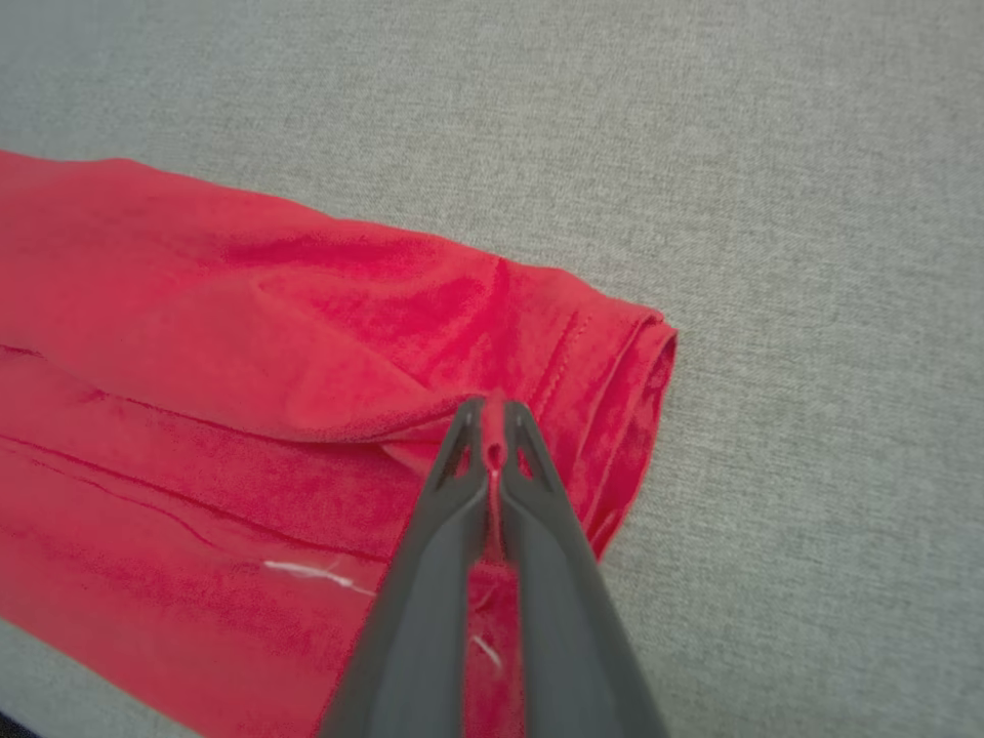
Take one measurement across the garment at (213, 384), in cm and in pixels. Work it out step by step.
True size ≈ 15.9 cm
Endpoints: (137, 696), (260, 195)
Size in pixels = sqrt((260 - 137)^2 + (696 - 195)^2) = 516 px
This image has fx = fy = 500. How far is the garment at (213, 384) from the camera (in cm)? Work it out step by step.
Depth = focal length * true size / size in pixels = 500 * 15.9 / 516 = 15.4 cm
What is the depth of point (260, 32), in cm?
22.4
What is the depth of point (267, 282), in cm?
16.0
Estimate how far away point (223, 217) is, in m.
0.169
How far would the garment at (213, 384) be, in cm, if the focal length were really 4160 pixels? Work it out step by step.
Depth = focal length * true size / size in pixels = 4160 * 15.9 / 516 = 128.2 cm
